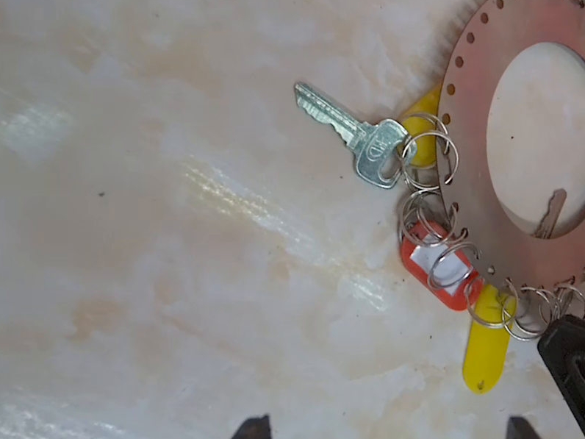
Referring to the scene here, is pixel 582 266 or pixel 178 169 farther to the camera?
pixel 582 266

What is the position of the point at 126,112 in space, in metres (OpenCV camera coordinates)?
(-0.051, -0.033, 0.168)

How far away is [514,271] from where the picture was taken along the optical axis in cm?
21.9

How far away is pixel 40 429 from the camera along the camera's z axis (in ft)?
0.58

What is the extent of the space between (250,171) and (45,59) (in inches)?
2.70

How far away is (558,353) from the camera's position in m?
0.20

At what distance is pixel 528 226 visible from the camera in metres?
0.23

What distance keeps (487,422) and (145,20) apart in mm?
215

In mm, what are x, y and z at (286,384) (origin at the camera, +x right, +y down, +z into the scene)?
(0, 57, 199)

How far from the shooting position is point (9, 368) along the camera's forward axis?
17.1 cm

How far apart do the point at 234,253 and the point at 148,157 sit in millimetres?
42

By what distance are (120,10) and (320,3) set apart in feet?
0.22

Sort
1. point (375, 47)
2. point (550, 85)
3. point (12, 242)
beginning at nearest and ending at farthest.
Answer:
1. point (12, 242)
2. point (375, 47)
3. point (550, 85)

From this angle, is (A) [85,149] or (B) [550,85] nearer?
(A) [85,149]

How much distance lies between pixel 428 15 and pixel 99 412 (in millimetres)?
179

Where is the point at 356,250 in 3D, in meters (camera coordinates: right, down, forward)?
(0.026, 0.011, 0.199)

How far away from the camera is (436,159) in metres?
0.20

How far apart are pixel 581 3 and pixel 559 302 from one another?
141 millimetres

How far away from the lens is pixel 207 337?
0.19 metres

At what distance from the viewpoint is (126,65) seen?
6.52 inches

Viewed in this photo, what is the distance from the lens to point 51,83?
6.34 inches

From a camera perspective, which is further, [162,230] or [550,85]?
[550,85]

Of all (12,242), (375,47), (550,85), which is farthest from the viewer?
(550,85)
